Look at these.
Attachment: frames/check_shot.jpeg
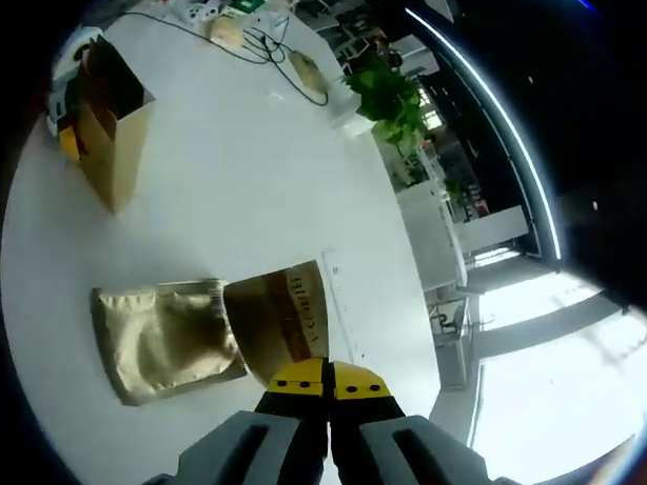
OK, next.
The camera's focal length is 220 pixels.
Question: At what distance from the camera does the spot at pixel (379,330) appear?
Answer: approx. 52.2 cm

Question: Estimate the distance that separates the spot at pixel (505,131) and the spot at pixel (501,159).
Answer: approx. 95.3 cm

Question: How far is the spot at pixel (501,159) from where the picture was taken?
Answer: approx. 343.2 cm

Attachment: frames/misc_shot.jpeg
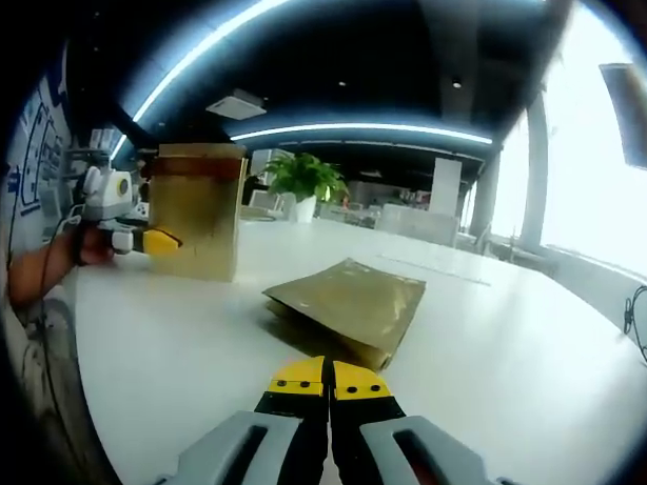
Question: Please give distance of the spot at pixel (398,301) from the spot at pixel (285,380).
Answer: approx. 16.6 cm

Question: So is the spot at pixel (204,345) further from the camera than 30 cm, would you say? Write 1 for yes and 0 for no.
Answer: 0

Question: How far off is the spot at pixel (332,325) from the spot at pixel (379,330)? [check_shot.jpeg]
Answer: approx. 18.3 cm

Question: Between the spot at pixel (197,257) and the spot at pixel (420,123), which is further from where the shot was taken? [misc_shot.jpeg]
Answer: the spot at pixel (420,123)

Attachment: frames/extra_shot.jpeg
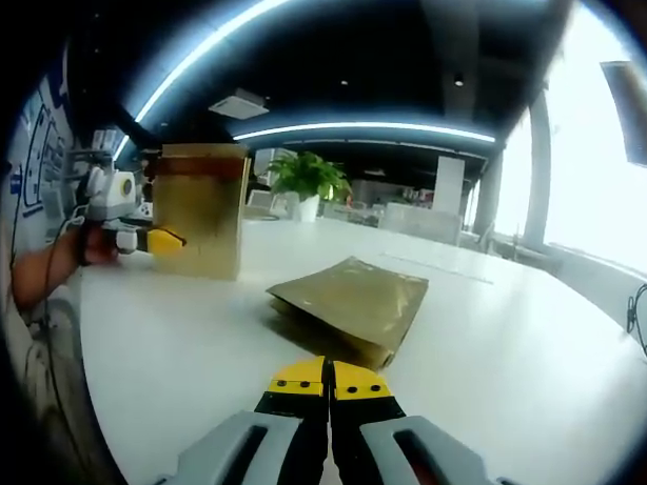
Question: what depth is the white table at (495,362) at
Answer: approx. 13.6 cm

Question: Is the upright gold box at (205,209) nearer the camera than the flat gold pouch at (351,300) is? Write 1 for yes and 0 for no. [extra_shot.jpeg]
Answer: 0

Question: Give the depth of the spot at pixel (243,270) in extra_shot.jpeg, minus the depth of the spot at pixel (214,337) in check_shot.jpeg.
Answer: 10.1 cm

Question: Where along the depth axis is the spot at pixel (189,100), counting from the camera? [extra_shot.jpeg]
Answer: approx. 313.1 cm

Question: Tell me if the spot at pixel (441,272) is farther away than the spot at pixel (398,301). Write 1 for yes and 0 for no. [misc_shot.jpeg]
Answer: 1

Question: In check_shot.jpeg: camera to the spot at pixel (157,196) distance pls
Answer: approx. 22.3 cm

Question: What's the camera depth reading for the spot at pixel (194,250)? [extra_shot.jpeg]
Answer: approx. 24.8 cm

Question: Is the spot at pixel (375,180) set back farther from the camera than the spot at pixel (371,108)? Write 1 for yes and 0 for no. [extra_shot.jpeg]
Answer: 1

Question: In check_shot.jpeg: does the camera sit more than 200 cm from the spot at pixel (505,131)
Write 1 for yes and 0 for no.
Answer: 1

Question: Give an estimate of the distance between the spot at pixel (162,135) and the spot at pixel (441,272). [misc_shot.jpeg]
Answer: approx. 647.4 cm

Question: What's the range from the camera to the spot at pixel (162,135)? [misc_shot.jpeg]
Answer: approx. 415.7 cm

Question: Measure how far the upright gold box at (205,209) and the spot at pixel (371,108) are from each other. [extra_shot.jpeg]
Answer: approx. 397.8 cm

